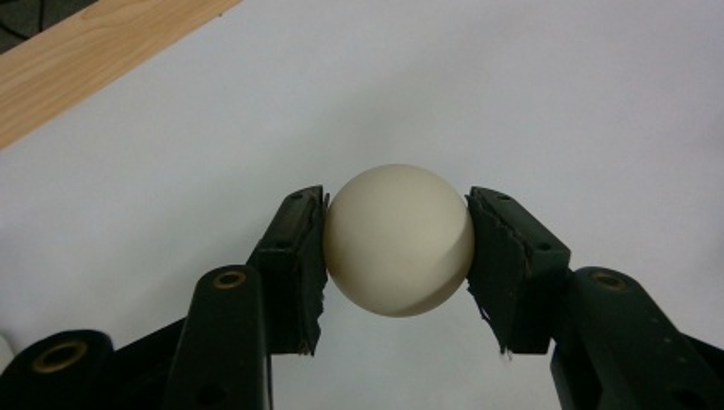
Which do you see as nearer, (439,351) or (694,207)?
(439,351)

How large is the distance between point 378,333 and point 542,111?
0.18 meters

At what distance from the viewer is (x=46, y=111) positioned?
10.83 inches

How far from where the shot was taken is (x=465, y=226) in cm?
9.2

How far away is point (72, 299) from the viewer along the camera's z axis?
0.21 m

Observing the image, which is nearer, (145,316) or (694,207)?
(145,316)

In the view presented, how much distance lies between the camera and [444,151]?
0.24 metres

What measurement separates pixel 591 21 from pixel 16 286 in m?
0.42

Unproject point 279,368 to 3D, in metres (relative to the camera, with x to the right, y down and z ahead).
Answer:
(-0.046, 0.090, 0.204)

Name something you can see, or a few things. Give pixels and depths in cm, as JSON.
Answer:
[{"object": "cream-white ball", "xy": [398, 240], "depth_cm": 8.6}]

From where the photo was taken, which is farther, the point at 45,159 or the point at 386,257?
the point at 45,159

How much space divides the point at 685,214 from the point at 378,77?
217 millimetres

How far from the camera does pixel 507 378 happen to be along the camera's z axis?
20.3 centimetres

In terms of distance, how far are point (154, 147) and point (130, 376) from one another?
21.6 centimetres

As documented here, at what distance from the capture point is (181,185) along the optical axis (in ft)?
0.77

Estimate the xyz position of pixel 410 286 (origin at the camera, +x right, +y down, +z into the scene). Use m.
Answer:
(0.011, 0.019, 0.087)

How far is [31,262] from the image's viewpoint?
0.22m

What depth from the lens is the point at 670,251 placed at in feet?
0.74
